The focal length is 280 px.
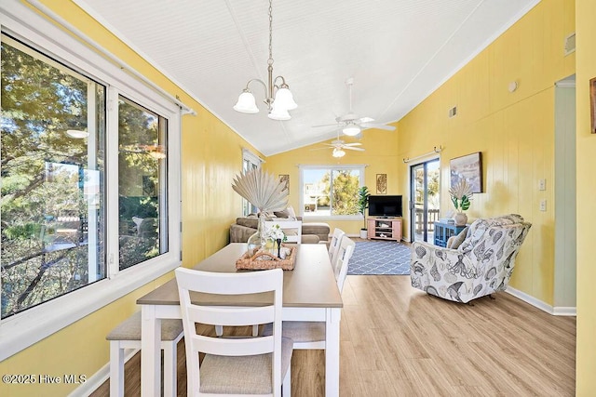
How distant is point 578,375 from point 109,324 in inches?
116

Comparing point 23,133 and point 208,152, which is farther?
point 208,152

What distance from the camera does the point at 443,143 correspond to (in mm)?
5531

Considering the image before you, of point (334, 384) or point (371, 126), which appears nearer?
point (334, 384)

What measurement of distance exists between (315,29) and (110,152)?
2016mm

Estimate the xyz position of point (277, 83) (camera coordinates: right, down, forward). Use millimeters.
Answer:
(-257, -1483, 3617)

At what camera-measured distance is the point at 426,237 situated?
6668 millimetres

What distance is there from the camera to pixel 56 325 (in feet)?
4.98

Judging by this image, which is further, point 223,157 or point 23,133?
point 223,157

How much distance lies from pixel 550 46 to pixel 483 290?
2718mm

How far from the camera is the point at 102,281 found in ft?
6.47

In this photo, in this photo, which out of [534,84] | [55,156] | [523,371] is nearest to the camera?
[55,156]

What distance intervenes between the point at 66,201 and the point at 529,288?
4516 mm

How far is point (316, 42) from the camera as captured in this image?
2.81 meters

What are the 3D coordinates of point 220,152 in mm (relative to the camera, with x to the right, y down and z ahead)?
(-1207, -723, 4371)

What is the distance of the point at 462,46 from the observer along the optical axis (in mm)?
4074

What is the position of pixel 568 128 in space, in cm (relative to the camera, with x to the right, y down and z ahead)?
(285, -74, 297)

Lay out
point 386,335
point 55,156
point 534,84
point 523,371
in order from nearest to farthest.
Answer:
point 55,156, point 523,371, point 386,335, point 534,84

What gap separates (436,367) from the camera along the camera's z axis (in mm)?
2031

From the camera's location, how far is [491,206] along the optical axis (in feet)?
13.4

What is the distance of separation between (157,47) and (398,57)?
3.03m

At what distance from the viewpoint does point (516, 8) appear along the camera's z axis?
3305 millimetres

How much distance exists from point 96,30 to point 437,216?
644 centimetres
